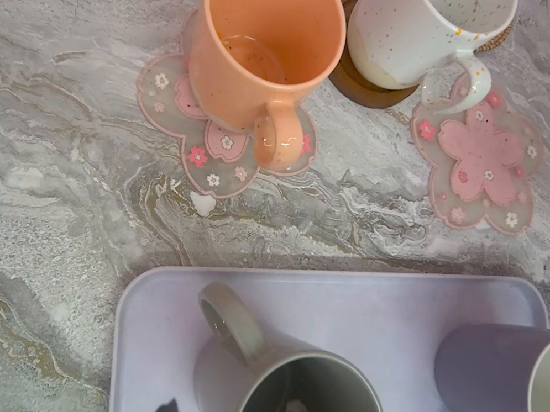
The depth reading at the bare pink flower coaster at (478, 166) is 38.9 centimeters.
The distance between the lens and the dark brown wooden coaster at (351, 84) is 34.2 centimeters.
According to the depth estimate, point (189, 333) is 26.9 centimeters from the camera.
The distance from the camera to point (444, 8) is 33.8 centimeters.
